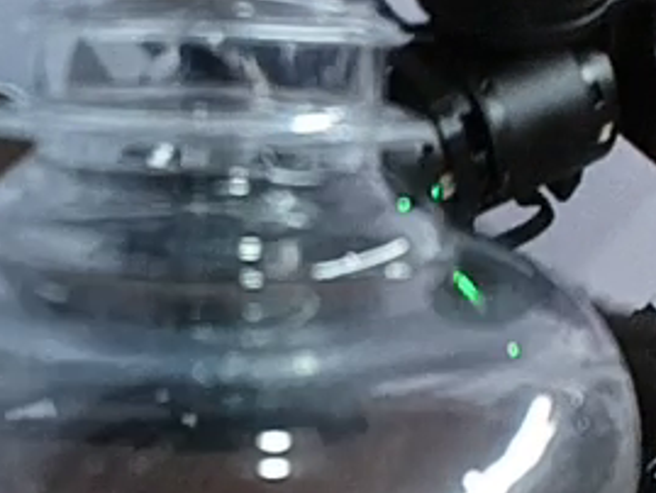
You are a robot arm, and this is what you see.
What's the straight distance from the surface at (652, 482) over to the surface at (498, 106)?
49.3 cm.
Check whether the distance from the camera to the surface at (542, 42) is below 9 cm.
No.
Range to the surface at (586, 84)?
22.1 cm.
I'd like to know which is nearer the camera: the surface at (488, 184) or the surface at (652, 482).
The surface at (488, 184).
